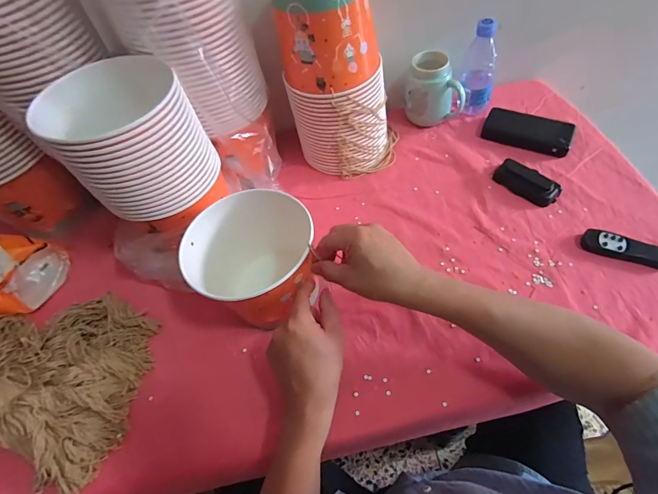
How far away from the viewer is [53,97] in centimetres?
47.4

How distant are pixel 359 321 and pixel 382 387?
9.7 centimetres

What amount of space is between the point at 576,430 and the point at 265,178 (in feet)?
2.26

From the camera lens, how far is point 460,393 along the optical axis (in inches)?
17.04

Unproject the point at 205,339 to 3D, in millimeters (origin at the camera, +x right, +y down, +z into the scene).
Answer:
(-176, 135, 536)

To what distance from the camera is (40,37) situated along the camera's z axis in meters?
0.46

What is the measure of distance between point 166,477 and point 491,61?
812 millimetres

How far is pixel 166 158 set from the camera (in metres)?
0.49

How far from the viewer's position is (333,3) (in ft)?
1.54

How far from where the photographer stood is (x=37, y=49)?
46.4 cm

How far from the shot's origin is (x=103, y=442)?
1.535 feet

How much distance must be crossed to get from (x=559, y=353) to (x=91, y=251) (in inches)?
29.45

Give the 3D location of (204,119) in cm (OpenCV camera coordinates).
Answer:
(-16.5, -17.2, 51.1)

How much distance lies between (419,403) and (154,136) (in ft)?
1.55

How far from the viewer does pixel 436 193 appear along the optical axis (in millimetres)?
622

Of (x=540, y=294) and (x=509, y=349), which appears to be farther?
(x=540, y=294)

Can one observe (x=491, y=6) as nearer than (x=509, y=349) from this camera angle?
No

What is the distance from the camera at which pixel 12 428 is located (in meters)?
0.46

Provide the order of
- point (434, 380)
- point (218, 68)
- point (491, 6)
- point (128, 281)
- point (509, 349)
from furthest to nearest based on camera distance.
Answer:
1. point (491, 6)
2. point (128, 281)
3. point (218, 68)
4. point (434, 380)
5. point (509, 349)

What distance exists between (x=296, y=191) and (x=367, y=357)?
33.4 centimetres

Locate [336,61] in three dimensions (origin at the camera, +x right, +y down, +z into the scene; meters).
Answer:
(0.015, -0.263, 0.520)

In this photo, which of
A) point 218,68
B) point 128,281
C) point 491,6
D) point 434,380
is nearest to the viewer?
point 434,380

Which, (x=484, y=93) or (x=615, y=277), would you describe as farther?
(x=484, y=93)
